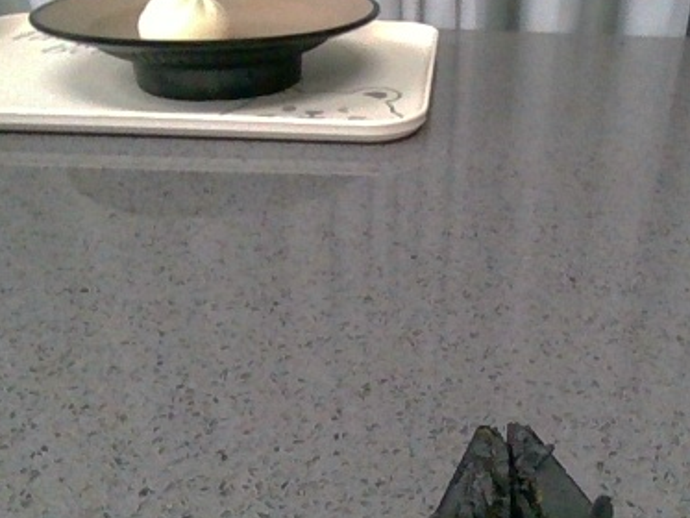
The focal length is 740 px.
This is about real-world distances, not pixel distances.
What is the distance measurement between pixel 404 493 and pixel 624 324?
11.1 centimetres

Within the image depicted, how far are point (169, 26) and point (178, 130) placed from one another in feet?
0.292

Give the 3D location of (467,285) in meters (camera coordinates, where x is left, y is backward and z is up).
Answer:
(-0.047, -0.280, -0.010)

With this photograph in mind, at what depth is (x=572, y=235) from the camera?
1.037ft

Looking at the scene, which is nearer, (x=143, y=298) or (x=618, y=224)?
(x=143, y=298)

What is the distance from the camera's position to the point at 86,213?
0.351 m

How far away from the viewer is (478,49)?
62.5 centimetres

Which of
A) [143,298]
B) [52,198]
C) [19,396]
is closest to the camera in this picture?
[19,396]

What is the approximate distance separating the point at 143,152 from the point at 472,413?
0.272m

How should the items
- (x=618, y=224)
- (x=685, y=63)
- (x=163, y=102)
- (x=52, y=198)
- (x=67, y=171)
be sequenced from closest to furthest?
(x=618, y=224) < (x=52, y=198) < (x=67, y=171) < (x=163, y=102) < (x=685, y=63)

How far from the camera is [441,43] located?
63.9 centimetres

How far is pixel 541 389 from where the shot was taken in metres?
0.224

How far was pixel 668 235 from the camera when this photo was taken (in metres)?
0.313

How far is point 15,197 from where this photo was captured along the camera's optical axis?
37.1 centimetres

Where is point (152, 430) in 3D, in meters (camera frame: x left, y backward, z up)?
(0.055, -0.217, -0.049)

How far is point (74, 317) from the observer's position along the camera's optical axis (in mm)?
274

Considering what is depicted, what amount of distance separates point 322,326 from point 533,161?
18.9 cm

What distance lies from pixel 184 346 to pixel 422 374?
81 mm

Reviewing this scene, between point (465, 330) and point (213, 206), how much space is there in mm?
152

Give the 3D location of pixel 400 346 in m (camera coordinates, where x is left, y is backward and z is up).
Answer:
(-0.019, -0.247, -0.030)

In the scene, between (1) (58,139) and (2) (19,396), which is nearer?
(2) (19,396)

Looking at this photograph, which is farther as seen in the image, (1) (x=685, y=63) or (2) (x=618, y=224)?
(1) (x=685, y=63)

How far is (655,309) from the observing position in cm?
26.0
